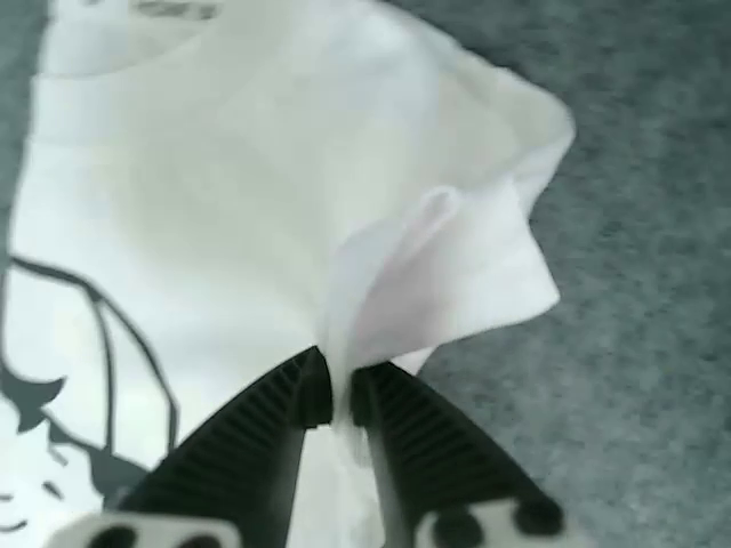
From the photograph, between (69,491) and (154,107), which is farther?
(69,491)

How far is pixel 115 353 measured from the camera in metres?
0.17

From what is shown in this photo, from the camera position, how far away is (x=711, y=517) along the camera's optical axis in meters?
0.18

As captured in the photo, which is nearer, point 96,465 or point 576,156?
point 576,156

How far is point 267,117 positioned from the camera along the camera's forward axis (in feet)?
0.49

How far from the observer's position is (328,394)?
0.12 m

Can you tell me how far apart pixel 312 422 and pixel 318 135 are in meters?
0.08

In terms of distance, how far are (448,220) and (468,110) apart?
0.100 feet

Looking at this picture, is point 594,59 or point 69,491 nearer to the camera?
point 594,59

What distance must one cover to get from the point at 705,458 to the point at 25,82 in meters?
0.25

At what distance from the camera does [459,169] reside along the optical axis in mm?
144

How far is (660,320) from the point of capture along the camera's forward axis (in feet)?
0.53

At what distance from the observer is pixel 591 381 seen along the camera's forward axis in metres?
0.17

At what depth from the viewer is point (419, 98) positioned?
141 millimetres

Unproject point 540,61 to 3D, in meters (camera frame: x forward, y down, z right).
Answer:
(0.147, -0.061, 0.050)

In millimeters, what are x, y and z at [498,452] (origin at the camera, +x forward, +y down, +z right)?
(91, 31, 24)

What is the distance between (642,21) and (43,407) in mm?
224
